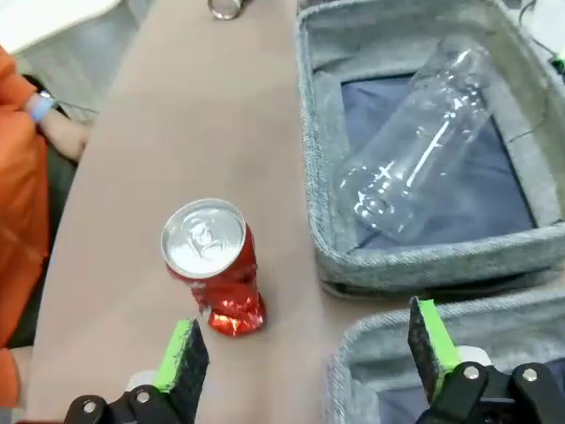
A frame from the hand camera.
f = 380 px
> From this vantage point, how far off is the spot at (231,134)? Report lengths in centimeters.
41.9 cm
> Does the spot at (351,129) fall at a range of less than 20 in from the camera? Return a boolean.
True
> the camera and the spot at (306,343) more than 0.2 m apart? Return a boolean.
True
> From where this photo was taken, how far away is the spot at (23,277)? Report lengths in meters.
0.424 m
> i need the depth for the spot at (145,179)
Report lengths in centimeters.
41.1 cm
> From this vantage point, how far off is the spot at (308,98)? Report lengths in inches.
11.8 in
